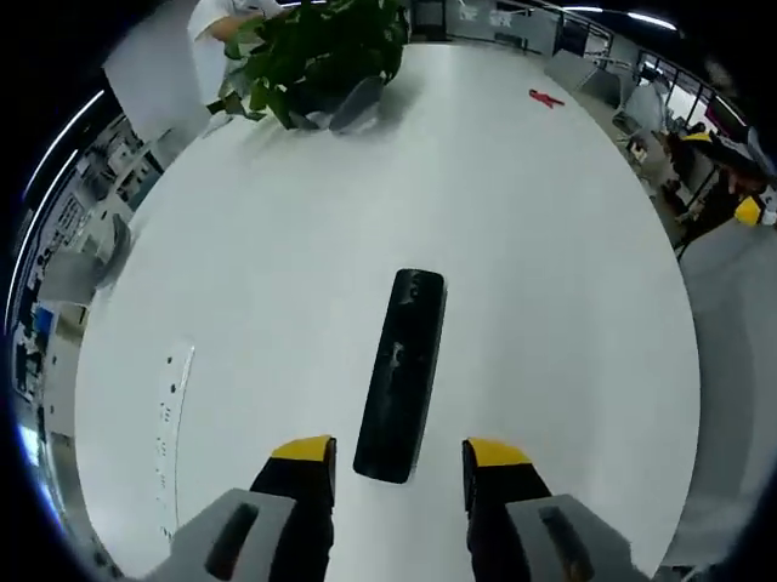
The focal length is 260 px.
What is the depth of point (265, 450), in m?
0.163
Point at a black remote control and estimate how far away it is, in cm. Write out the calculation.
Location: (403, 372)
Opposite edges: (374, 369), (431, 381)
Apparent span = √((431 − 374)² + (381 − 369)²) = 58 px
Physical span ≈ 4.0 cm
Depth = focal length × physical span / apparent span = 260 × 4.0 / 58 = 17.9 cm
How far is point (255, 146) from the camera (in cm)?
35.1
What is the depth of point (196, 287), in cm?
23.1
